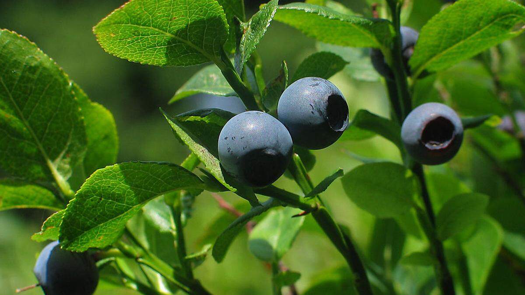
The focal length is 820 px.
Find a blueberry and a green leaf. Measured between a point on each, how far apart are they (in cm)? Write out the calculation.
Blueberry: pixel (254, 148), depth ≈ 8.5 cm
Green leaf: pixel (117, 200), depth ≈ 9.2 cm
Difference in the image plane ≈ 1.7 cm
Depth difference = 9.2 - 8.5 = 0.7 cm
Total distance = sqrt(difference in the image plane^2 + depth difference^2) = sqrt(1.7^2 + 0.7^2) = 1.8 cm
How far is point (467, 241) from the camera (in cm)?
13.6
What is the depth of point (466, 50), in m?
0.11
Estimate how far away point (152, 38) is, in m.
0.09
